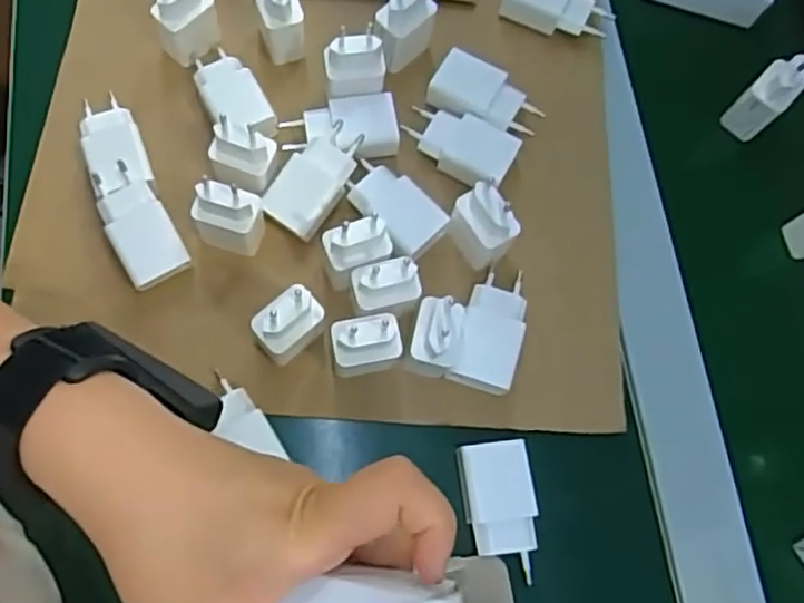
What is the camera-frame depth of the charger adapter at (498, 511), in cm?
43.4
